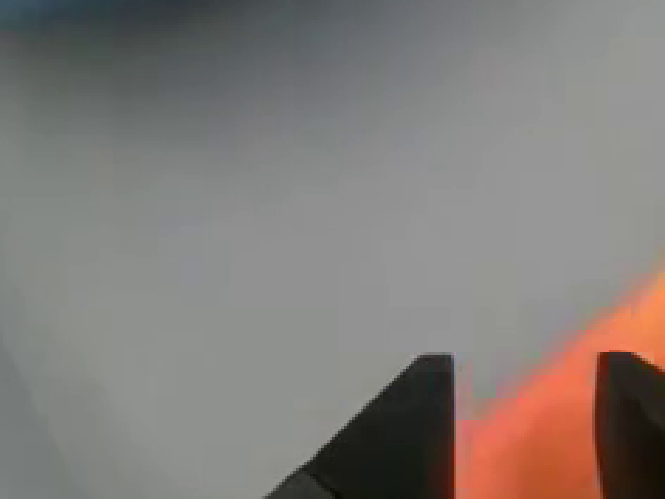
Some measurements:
Operator: Depth to the point at x=91, y=21, please. [centimeters]
Robot: 19.1 centimetres
Operator: Depth to the point at x=525, y=314, please. [centimeters]
Robot: 12.7 centimetres
Operator: Depth to the point at x=23, y=212, please. [centimeters]
Robot: 18.9 centimetres
Operator: Depth to the point at x=325, y=179, please. [centimeters]
Robot: 15.1 centimetres
Operator: Depth to the point at x=438, y=497, please. [centimeters]
Robot: 8.2 centimetres
Operator: Depth to the point at x=204, y=390, please. [centimeters]
Robot: 15.6 centimetres
Operator: At what distance from the camera does the point at x=593, y=49 appear? [centimeters]
Robot: 12.9 centimetres
